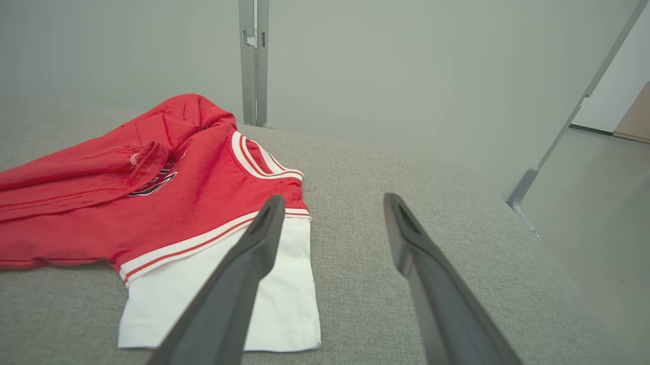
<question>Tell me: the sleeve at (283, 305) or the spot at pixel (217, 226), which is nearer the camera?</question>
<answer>the sleeve at (283, 305)</answer>
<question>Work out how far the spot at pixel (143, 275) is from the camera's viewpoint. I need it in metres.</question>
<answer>~0.187m</answer>
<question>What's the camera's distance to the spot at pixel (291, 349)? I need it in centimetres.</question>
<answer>~17.2cm</answer>
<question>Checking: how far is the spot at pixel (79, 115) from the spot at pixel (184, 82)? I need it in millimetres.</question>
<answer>~385mm</answer>
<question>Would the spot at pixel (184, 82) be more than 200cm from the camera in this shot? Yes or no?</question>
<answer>no</answer>
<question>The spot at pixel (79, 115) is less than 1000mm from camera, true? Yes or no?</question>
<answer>yes</answer>
